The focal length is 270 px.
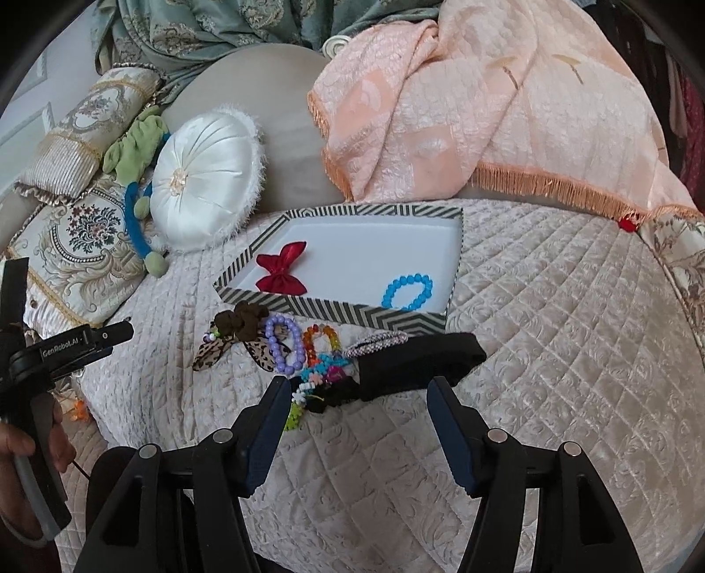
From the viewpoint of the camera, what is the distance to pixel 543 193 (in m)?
0.399

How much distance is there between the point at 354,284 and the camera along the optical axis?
1.149ft

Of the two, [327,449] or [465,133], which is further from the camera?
[465,133]

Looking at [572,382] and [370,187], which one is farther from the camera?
[370,187]

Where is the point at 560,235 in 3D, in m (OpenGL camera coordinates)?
(0.339, 0.129, -0.341)

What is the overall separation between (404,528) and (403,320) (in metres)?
0.188

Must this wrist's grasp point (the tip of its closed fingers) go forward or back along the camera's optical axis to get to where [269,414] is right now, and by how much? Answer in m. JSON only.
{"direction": "back", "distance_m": 0.043}

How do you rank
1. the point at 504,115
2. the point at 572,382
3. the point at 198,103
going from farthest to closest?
the point at 198,103
the point at 504,115
the point at 572,382

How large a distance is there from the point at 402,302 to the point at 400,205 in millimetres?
193

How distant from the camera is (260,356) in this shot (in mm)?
295

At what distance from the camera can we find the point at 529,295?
0.907ft

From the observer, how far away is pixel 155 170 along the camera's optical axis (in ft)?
1.754

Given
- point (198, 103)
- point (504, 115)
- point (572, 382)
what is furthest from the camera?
point (198, 103)

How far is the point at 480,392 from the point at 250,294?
29.0 centimetres

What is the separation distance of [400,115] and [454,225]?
0.832ft

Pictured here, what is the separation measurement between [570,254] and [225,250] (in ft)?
2.146

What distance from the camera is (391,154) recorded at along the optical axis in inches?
18.71

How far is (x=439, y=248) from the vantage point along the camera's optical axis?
0.367 m

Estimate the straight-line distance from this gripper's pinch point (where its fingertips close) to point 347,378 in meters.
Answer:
0.114

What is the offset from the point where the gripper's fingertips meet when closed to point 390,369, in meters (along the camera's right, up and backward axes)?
(0.028, -0.010, -0.091)

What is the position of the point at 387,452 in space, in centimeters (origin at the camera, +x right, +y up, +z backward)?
(2.6, -11.0, -19.3)

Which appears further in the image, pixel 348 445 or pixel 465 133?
pixel 465 133

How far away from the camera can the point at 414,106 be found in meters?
0.399

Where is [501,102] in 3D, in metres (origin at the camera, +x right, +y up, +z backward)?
(0.258, 0.369, -0.316)

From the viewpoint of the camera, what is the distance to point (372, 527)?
155 mm

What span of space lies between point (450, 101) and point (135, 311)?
0.792 metres

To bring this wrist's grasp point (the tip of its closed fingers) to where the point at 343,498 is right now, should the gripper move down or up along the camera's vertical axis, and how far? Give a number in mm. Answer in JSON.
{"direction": "down", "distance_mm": 107}
